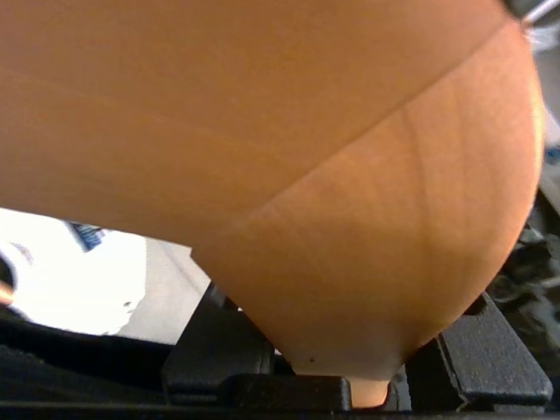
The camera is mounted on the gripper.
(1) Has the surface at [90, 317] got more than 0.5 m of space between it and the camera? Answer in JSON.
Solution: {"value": true}
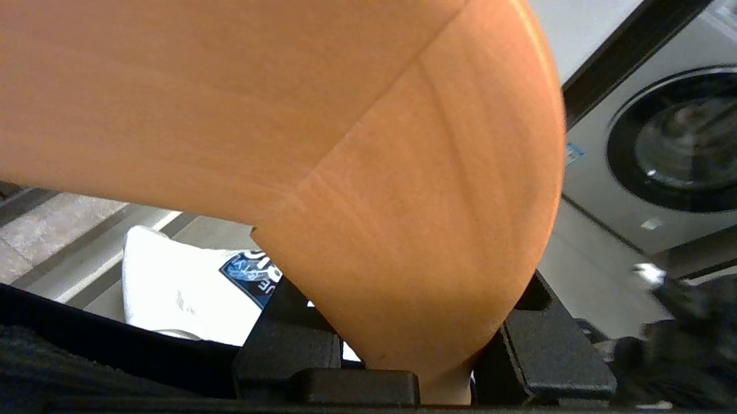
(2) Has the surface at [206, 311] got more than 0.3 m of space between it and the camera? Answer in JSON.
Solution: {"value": true}
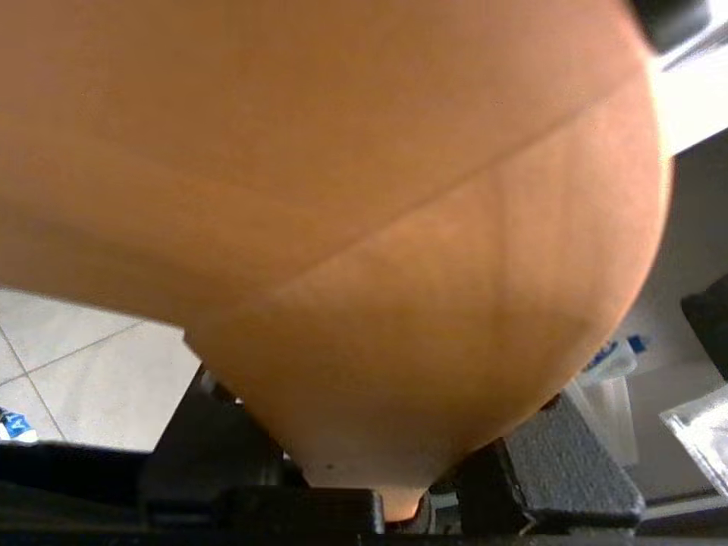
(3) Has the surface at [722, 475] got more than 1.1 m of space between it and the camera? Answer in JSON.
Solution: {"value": false}
